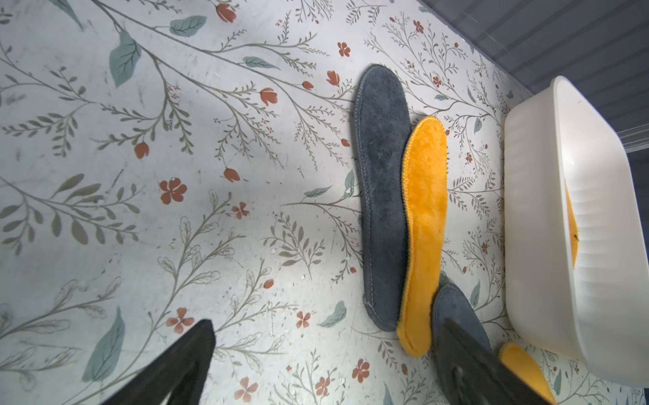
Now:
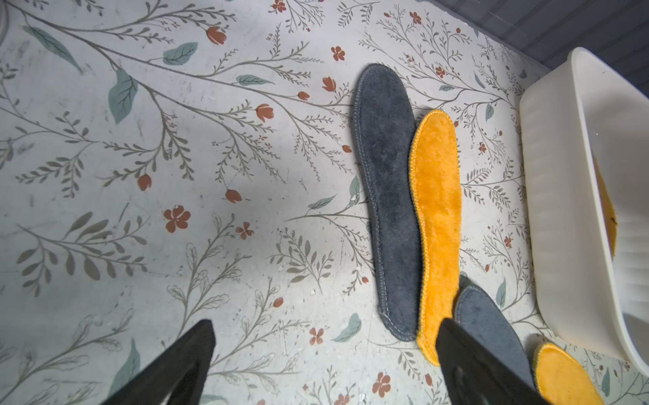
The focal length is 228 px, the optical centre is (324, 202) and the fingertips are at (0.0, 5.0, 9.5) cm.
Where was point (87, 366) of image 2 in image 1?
[67, 331]
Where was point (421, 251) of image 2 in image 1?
[407, 248]
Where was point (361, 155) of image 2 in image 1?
[358, 150]
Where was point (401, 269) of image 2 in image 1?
[388, 263]
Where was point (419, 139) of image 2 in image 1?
[414, 142]
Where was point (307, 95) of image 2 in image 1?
[311, 85]
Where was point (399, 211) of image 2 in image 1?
[390, 207]
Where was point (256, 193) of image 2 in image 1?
[254, 174]
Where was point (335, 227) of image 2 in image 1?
[329, 217]
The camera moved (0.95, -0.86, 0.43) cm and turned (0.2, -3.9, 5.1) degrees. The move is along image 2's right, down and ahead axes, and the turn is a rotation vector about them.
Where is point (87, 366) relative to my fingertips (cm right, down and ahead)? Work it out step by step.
Same point in image 1: (67, 331)
Lens distortion: small
Corrected for the turn = (67, 331) rotated by (-0.2, 3.9, -5.1) degrees = (111, 343)
Shift in x = 111 - 87 = 24 px
Pixels from centre = 111 - 324 = -213 px
Depth = (focal length × move right - pixels from centre × move ahead) / shift = (228 × 0.95 - (-213) × 0.43) / 24 = (216.6 - (-91.59)) / 24 = 308.19 / 24 = 12.8 cm
Right of the camera ≈ -13.4 cm
Down from the camera ≈ 8.7 cm
From the fingertips = (right, down, depth) - fingertips = (-13.4, 8.7, 12.8) - (0.0, 5.0, 9.5) = (-13.4, 3.7, 3.3) cm
Would the fingertips close on that exact spot? no
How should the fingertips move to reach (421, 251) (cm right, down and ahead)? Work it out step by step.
Same point in image 1: (407, 248)
Lens distortion: small
Corrected for the turn = (407, 248) rotated by (-0.2, 3.9, -5.1) degrees = (429, 242)
Shift in y = 242 - 251 = -9 px, too small to triangulate
Depth by eye ≈ 21.6 cm
Right of the camera ≈ 9.1 cm
Down from the camera ≈ 4.4 cm
From the fingertips = (right, down, depth) - fingertips = (9.1, 4.4, 21.6) - (0.0, 5.0, 9.5) = (9.1, -0.6, 12.1) cm
Would the fingertips close on that exact spot? no
